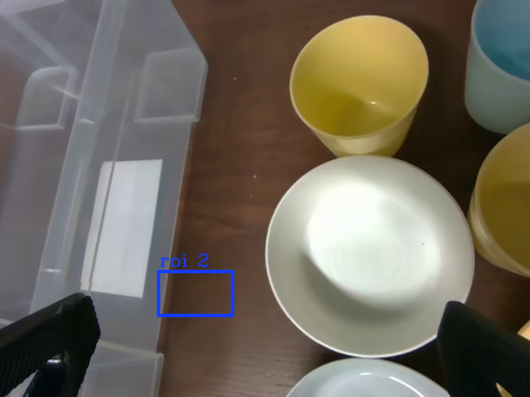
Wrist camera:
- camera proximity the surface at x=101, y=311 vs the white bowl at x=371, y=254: the white bowl at x=371, y=254
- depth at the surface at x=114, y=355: 30.1 centimeters
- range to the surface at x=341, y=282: 25.4 centimeters
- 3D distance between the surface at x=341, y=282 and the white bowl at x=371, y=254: 2.9 centimeters
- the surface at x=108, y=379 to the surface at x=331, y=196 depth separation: 4.3 centimeters
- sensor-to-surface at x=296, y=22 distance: 32.0 centimeters
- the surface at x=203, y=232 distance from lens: 30.4 centimeters
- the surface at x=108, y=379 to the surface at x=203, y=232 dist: 14.8 centimeters
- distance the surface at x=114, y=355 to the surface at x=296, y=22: 33.1 centimeters
